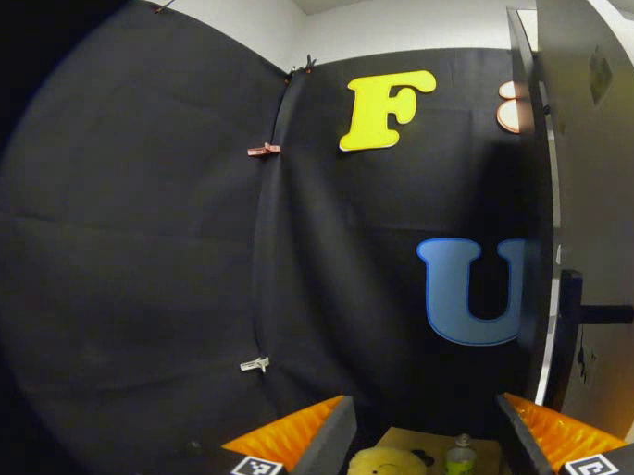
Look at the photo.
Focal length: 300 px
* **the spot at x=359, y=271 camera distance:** 813 mm
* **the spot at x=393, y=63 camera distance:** 827 mm
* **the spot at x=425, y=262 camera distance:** 737 mm
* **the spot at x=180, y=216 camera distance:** 704 mm
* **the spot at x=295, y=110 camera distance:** 965 mm
